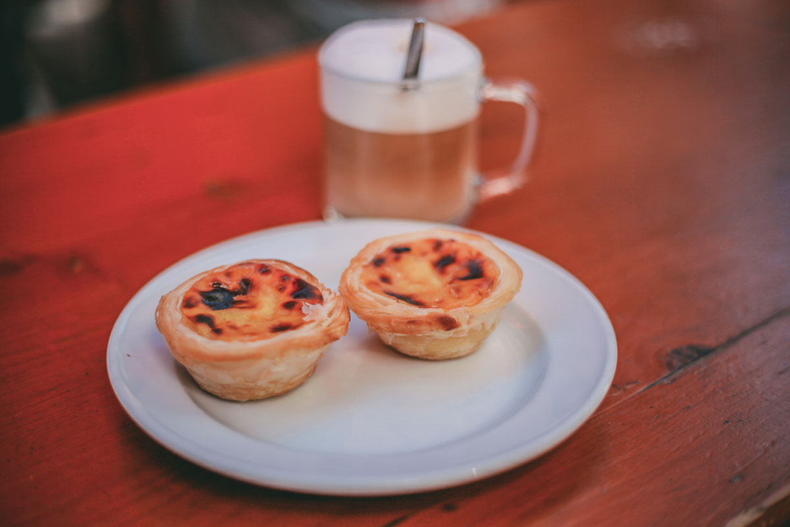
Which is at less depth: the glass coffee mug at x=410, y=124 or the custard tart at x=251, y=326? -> The custard tart
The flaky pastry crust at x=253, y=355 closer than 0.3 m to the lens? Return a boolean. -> False
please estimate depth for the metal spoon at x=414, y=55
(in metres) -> Approximately 0.527 m
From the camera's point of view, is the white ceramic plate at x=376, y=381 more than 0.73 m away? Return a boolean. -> False
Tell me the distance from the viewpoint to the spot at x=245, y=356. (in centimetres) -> Approximately 41.9 cm
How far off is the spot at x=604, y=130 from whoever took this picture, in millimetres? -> Approximately 713 mm
